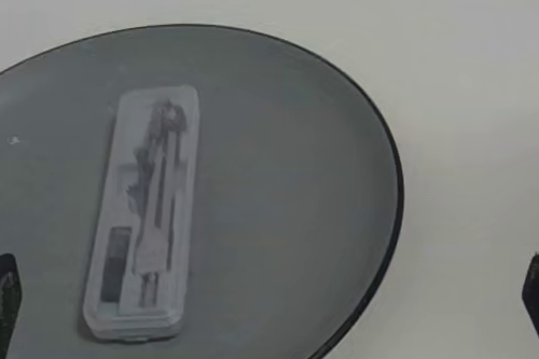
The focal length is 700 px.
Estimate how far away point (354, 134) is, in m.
0.284
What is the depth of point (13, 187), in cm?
31.2
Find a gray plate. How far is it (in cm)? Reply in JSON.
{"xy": [280, 223], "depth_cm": 27.4}
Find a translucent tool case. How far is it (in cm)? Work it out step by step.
Pixel: (143, 213)
Edges: (99, 207), (190, 218)
Apparent span = √((190 − 99)² + (218 − 207)²) = 92 px
Real span ≈ 3.8 cm
Distance = focal length × real span ÷ apparent span = 700 × 3.8 ÷ 92 = 28.9 cm
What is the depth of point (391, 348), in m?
0.244
